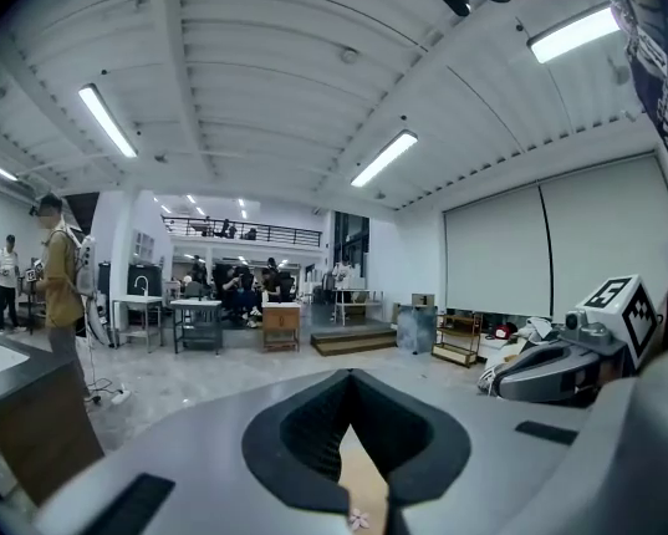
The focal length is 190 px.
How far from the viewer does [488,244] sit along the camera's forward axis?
2417 mm

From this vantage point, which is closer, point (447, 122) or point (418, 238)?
point (447, 122)

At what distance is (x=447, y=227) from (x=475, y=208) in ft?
2.10

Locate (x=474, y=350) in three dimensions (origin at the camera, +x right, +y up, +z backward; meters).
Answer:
(2.059, -1.201, -2.178)

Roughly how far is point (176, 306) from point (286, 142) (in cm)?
275.4

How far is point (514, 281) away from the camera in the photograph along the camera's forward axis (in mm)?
2004

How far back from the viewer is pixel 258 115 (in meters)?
1.70

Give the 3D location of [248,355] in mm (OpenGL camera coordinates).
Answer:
(-1310, -1304, -2539)

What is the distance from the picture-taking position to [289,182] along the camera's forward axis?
320.8 cm

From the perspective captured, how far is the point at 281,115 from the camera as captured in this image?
5.674 ft

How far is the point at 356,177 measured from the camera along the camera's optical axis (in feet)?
7.82

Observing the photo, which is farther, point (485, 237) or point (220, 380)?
point (485, 237)

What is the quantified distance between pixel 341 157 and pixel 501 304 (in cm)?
315.7

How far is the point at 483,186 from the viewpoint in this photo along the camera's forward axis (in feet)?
7.54

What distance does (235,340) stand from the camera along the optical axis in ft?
9.33

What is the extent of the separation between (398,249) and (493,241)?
203.4 cm

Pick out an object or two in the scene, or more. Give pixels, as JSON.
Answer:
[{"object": "small pink flower", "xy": [358, 520]}]

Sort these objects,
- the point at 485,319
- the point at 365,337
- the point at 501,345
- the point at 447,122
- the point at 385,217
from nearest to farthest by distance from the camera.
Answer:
the point at 447,122 < the point at 501,345 < the point at 485,319 < the point at 365,337 < the point at 385,217
